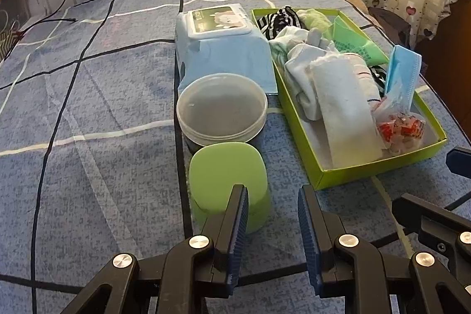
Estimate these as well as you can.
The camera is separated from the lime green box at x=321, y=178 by 19 cm.
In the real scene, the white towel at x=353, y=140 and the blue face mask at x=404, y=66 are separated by 10 cm, point to point.
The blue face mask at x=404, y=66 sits 23 cm from the camera.
